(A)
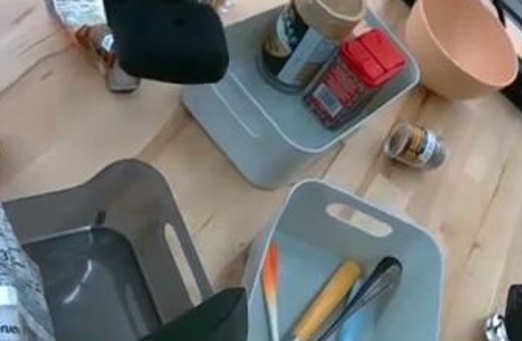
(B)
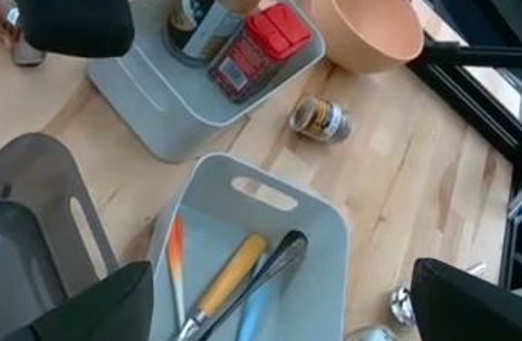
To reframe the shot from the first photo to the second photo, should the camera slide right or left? Right
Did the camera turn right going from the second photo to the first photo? No
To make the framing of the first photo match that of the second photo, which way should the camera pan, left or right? Right
